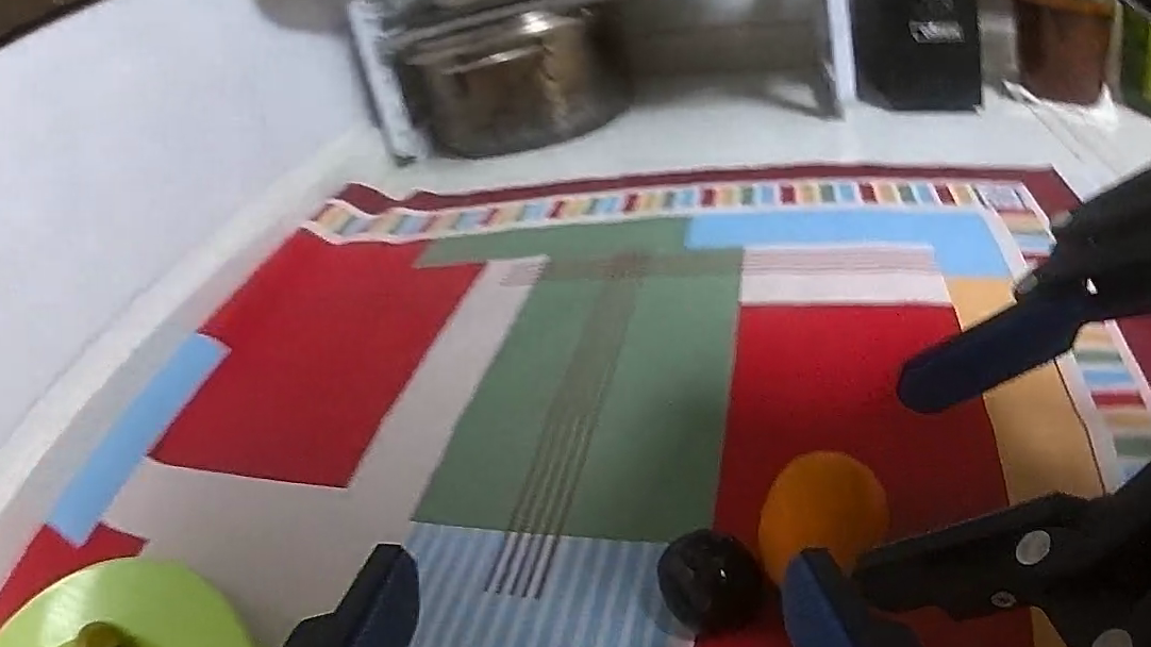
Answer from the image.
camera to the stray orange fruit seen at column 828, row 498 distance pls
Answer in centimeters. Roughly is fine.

16 cm.

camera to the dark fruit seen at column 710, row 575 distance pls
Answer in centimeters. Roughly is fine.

16 cm.

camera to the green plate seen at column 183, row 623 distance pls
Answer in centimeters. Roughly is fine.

19 cm.

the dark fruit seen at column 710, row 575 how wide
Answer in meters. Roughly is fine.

0.03 m.

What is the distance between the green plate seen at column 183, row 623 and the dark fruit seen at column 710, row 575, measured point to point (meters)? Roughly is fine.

0.18 m.

